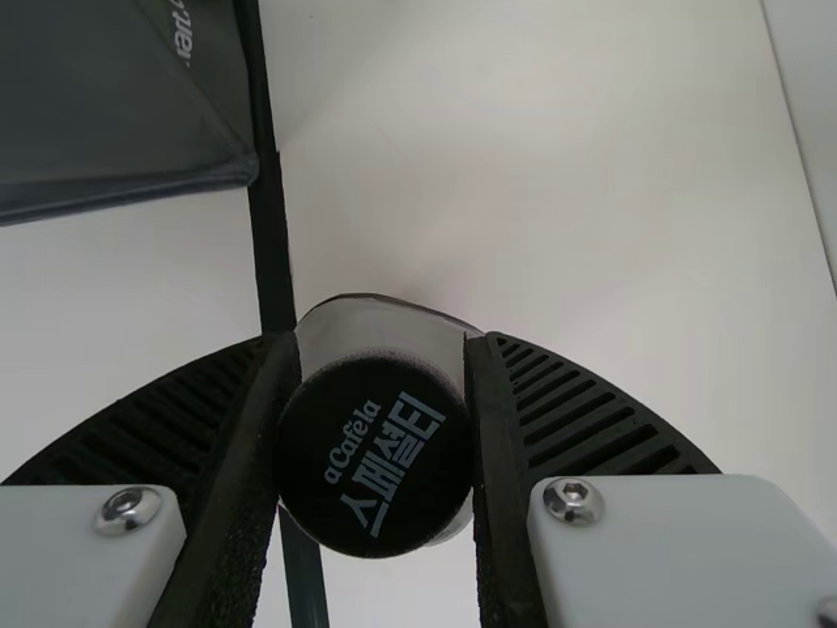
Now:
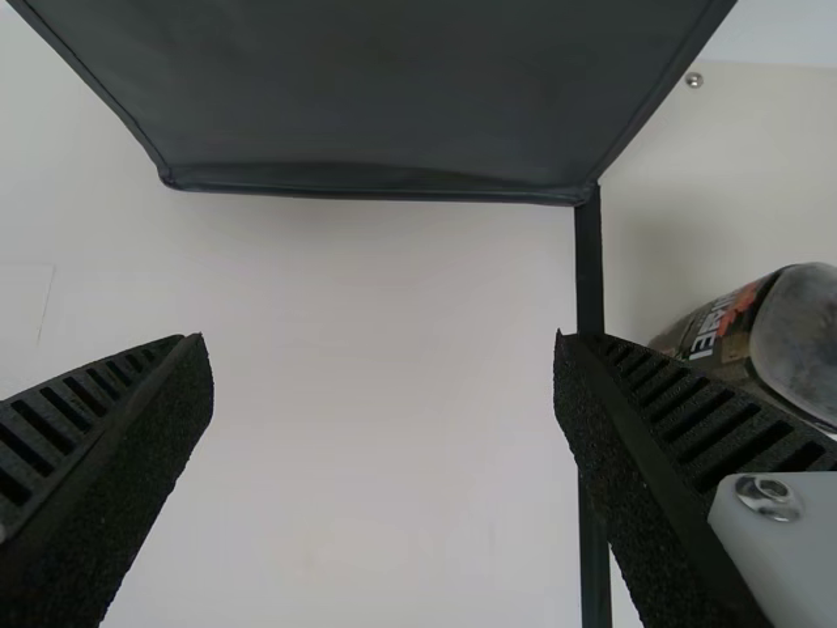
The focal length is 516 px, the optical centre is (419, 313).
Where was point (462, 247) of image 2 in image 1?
[108, 267]
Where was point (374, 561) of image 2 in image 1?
out of view
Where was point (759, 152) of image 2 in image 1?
[479, 69]
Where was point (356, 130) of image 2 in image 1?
out of view
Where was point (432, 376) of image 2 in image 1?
hidden
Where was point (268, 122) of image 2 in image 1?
out of view
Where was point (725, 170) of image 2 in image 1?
[437, 101]
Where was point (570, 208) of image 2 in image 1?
[243, 189]
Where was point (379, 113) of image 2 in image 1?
out of view
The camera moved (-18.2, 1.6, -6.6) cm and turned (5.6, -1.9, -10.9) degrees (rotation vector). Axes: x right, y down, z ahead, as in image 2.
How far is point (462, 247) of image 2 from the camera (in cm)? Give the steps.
In image 1: (108, 267)
Lens distortion: small
With the camera's turn undone = (108, 267) rotated by (-5.6, 1.9, 10.9) degrees = (143, 263)
Disparity in x = 143 - 462 = -319 px
Pixels from centre = 143 - 419 = -276 px
Depth = (focal length * move right - pixels from centre * move ahead) / disparity = (516 * (-18.2) - (-276) * (-6.6)) / (-319) = (-9391.2 - 1821.6) / (-319) = -11212.8 / (-319) = 35.1 cm
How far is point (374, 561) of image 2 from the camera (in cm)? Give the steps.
In image 1: out of view, so can't triangulate
Estimated depth ~ 29.8 cm
